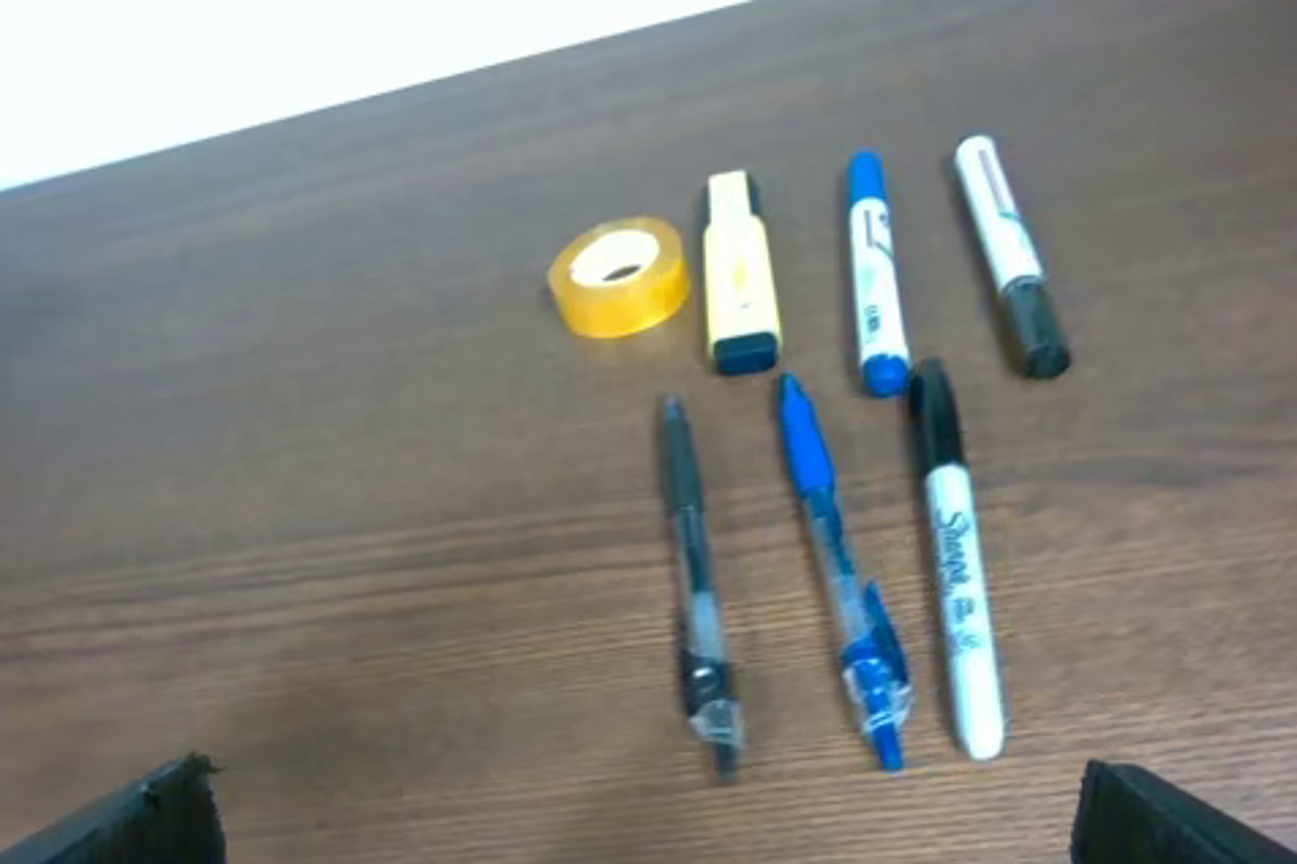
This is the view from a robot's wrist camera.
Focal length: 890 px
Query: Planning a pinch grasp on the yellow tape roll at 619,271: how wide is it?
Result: roughly 5.4 cm
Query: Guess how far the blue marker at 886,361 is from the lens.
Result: roughly 29.4 cm
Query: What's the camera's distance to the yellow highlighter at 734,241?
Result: roughly 35.6 cm
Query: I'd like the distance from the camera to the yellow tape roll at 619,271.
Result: roughly 35.9 cm
